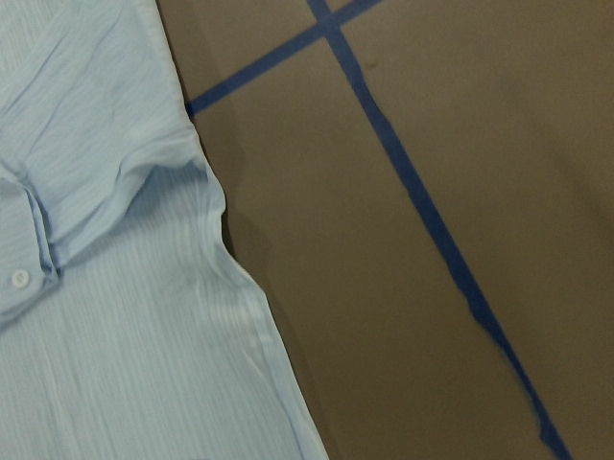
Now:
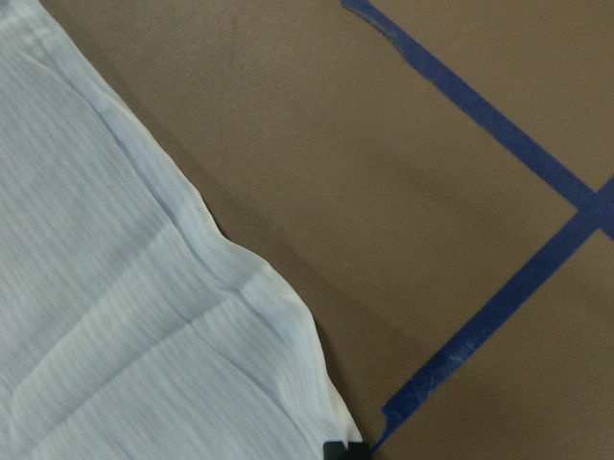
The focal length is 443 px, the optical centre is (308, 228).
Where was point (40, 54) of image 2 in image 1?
[259, 358]
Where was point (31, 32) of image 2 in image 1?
[256, 335]
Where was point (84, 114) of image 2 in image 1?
[284, 432]
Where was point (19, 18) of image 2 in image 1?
[249, 318]
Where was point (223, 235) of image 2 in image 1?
out of view
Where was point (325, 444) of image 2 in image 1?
out of view
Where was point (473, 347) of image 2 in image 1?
out of view
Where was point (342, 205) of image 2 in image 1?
out of view
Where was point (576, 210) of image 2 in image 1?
out of view
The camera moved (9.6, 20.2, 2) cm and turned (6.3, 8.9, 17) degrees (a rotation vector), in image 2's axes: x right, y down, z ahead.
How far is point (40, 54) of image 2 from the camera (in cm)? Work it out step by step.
In image 1: (259, 358)
Lens distortion: small
With the camera's turn undone = (259, 358) rotated by (-6.3, -8.9, -17) degrees = (236, 436)
Parallax in y = 436 - 54 = 382 px
Pixels from centre = 436 - 228 = 208 px
Depth = (focal length × move down - pixels from centre × move ahead) / parallax = (443 × 20.2 - 208 × 2) / 382 = (8948.6 - 416) / 382 = 8532.6 / 382 = 22.3 cm
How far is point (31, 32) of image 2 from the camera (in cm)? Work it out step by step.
In image 1: (256, 335)
Lens distortion: small
With the camera's turn undone = (256, 335) rotated by (-6.3, -8.9, -17) degrees = (226, 413)
Parallax in y = 413 - 32 = 381 px
Pixels from centre = 413 - 228 = 185 px
Depth = (focal length × move down - pixels from centre × move ahead) / parallax = (443 × 20.2 - 185 × 2) / 381 = (8948.6 - 370) / 381 = 8578.6 / 381 = 22.5 cm
